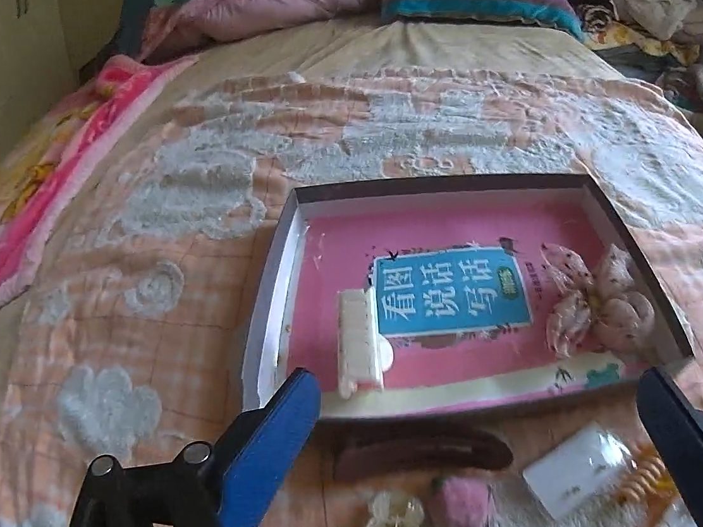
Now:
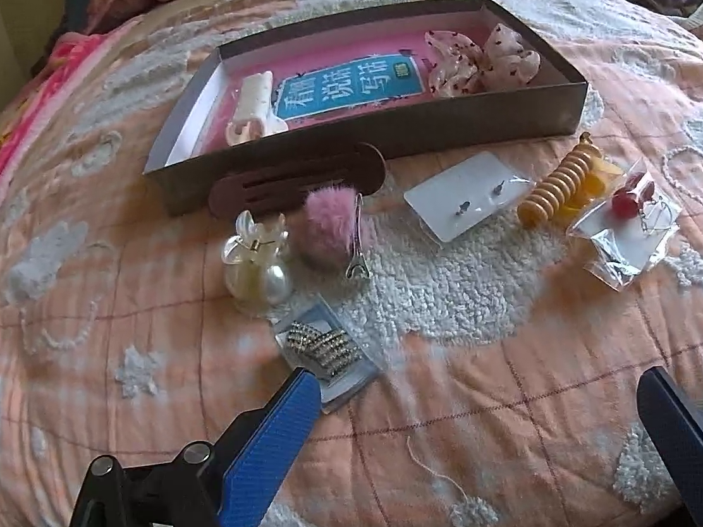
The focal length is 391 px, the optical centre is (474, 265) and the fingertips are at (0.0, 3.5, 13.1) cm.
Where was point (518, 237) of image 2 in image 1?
[610, 508]
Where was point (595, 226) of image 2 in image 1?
[675, 516]
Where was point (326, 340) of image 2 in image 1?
out of view
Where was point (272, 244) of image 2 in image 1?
out of view
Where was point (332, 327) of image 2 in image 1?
out of view
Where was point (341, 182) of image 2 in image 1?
[471, 470]
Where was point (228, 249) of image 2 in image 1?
out of view
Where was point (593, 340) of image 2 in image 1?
out of view
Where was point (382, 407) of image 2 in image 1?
out of view
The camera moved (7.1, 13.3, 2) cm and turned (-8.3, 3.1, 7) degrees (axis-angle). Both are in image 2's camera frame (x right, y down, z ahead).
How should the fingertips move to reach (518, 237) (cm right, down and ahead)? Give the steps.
Match in image 1: (610, 508)
Lens distortion: too large to triangulate
Depth by eye: about 21.3 cm
Right of the camera = (x - centre x) * depth / focal length = (518 - 474) * 21.3 / 391 = 2.4 cm
Down from the camera = (y - centre y) * depth / focal length = (237 - 265) * 21.3 / 391 = -1.5 cm
Offset = (right, down, depth) - fingertips = (2.4, -1.5, 21.3) - (0.0, 3.5, 13.1) = (2.4, -5.0, 8.2) cm
Would closing now pinch that exact spot? no
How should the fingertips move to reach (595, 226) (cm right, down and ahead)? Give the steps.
Match in image 1: (675, 516)
Lens distortion: too large to triangulate
Depth by eye: about 18.8 cm
Right of the camera: about 6.0 cm
Down from the camera: about -2.0 cm
Offset = (right, down, depth) - fingertips = (6.0, -2.0, 18.8) - (0.0, 3.5, 13.1) = (6.0, -5.5, 5.7) cm
Would closing now pinch that exact spot? no
